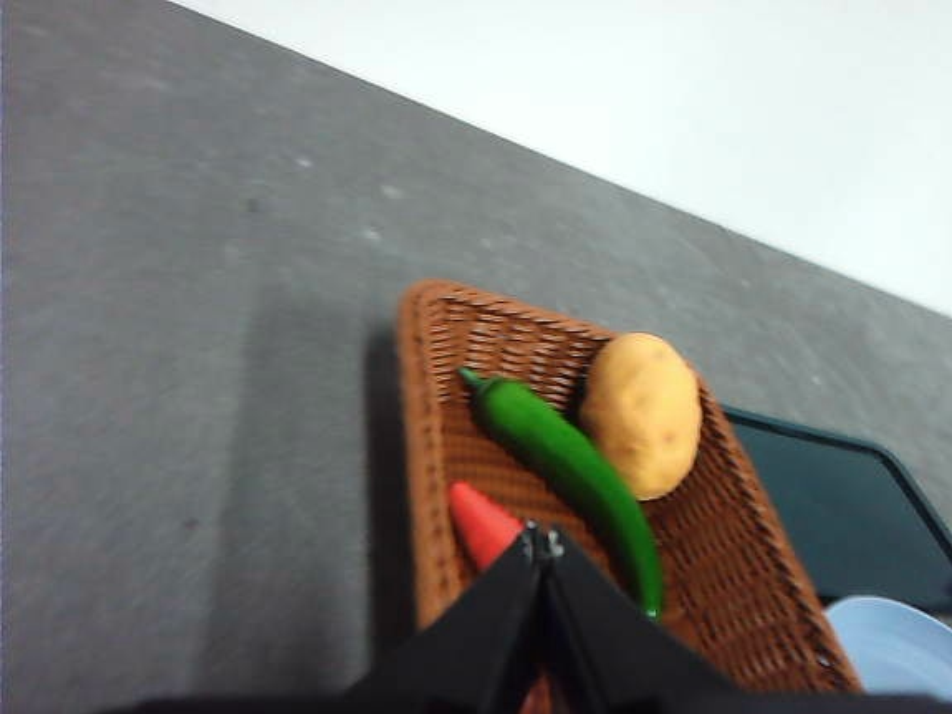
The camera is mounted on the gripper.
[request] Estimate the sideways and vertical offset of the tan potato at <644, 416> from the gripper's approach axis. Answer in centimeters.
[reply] Right: 5.3 cm; down: 7.3 cm
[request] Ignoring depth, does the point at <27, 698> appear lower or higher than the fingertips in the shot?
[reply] Lower
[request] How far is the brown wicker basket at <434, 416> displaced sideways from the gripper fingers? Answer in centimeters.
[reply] Left: 4.5 cm
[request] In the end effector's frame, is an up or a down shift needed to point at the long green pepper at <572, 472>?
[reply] Down
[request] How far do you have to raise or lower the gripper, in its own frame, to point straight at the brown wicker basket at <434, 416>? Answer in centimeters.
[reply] Down: 4.6 cm
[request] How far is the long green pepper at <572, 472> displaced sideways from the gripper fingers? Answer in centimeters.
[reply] Right: 1.5 cm
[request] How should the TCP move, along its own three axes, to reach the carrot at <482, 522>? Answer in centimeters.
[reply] Left: 2.6 cm; down: 9.5 cm; forward: 17.5 cm
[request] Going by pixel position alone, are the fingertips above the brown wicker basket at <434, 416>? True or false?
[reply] False
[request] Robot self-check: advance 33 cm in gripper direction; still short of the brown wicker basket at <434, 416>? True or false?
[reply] False
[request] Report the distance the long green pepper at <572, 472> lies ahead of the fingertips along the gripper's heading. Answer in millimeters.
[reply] 229 mm
